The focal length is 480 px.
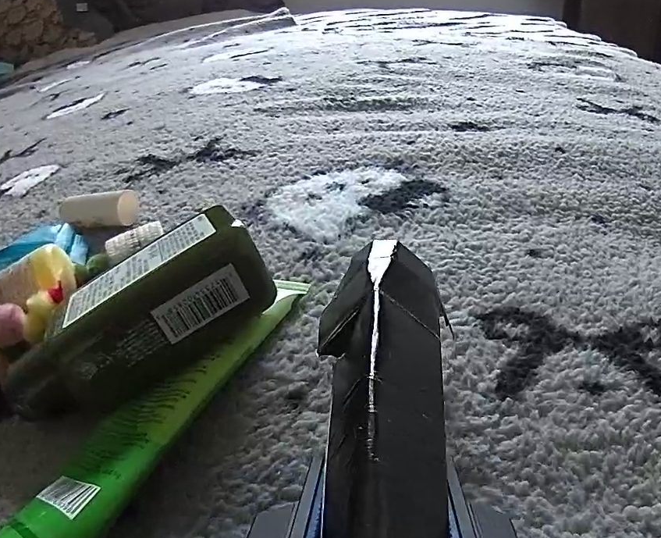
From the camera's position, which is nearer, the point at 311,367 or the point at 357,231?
the point at 311,367

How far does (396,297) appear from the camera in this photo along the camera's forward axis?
128 millimetres

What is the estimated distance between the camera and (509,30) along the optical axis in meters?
0.81

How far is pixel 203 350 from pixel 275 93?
1.133 ft

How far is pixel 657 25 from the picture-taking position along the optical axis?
3.801 feet

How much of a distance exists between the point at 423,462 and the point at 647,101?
1.646ft

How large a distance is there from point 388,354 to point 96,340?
0.298 ft

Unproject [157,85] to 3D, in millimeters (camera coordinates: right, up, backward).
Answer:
(-215, 233, -541)

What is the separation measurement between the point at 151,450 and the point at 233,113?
334 millimetres

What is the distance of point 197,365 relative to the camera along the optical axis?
15.0 centimetres

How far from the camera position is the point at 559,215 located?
0.23 m

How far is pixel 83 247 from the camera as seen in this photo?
24.1cm

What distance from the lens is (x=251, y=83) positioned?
1.551 ft

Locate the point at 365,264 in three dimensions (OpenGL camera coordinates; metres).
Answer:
(0.010, 0.001, -0.140)

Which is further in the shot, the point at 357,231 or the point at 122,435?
the point at 357,231

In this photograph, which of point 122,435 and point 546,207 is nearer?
point 122,435

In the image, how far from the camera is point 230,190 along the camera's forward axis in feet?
0.92

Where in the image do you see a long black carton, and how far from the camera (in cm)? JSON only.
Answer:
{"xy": [386, 374], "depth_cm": 10.8}
